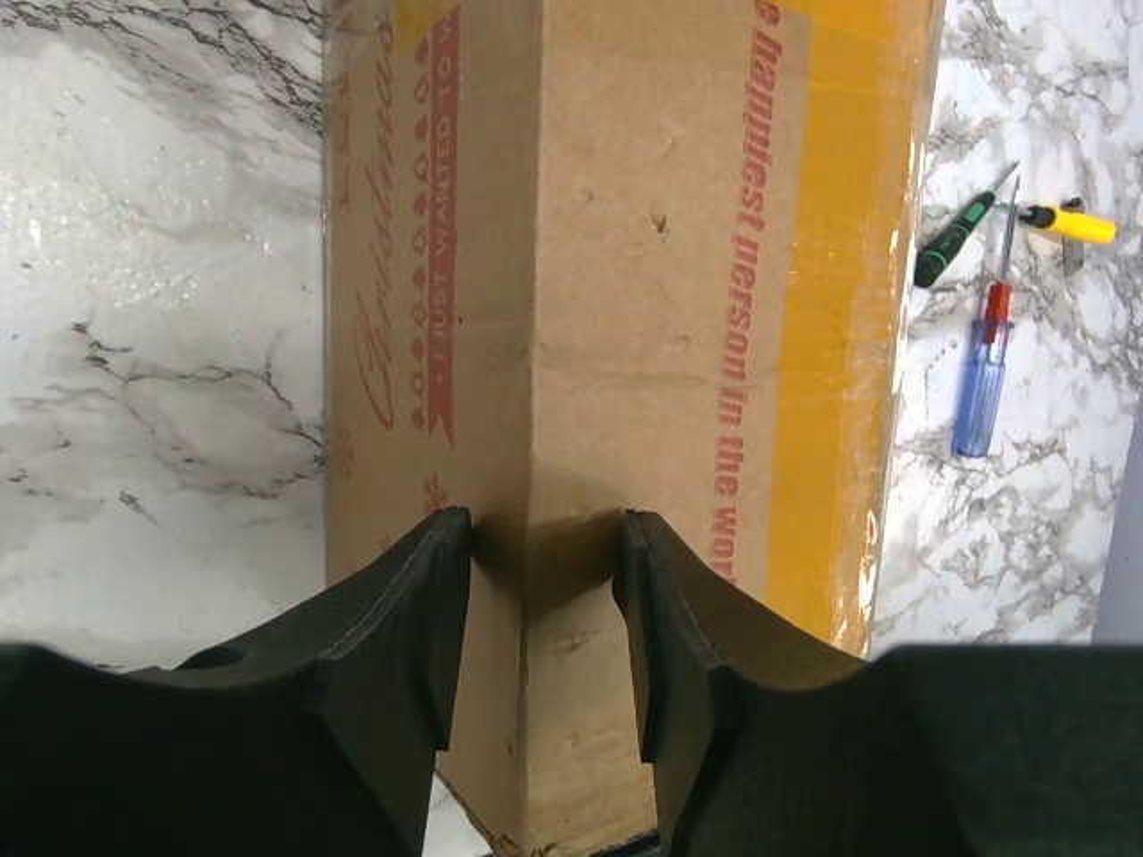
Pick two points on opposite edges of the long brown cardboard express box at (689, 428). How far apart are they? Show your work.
Actual span ≈ 17.4 cm
Edge pixels: (329, 428), (888, 428)
Span in pixels = 888 − 329 = 559 px
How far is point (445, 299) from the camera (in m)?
0.158
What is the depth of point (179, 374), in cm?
22.0
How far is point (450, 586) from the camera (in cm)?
12.1
